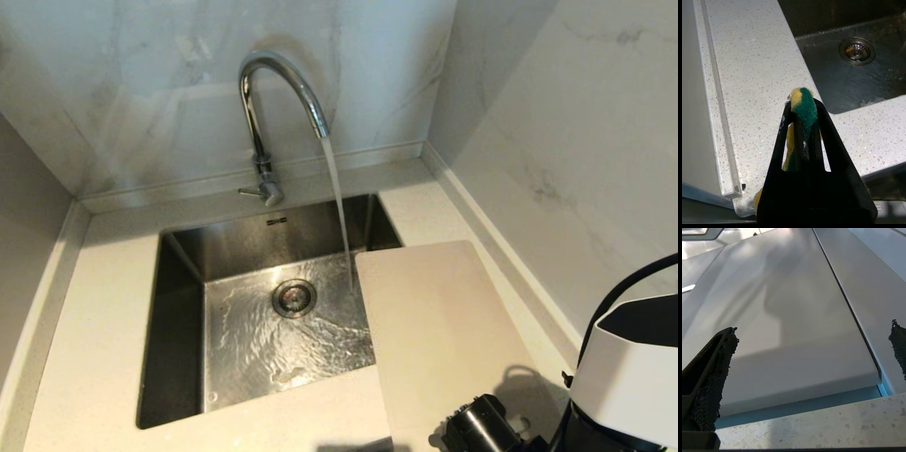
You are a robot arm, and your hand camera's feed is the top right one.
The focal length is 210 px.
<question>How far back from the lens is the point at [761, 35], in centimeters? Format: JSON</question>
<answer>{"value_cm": 42.6}</answer>
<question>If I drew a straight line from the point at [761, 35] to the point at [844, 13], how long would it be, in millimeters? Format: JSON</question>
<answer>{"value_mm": 391}</answer>
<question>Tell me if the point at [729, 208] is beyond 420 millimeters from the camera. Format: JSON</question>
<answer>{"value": false}</answer>
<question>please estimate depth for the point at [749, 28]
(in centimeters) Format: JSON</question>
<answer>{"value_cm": 43.5}</answer>
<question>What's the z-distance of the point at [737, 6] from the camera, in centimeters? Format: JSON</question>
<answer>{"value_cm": 46.6}</answer>
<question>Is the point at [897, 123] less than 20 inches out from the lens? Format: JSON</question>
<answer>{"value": true}</answer>
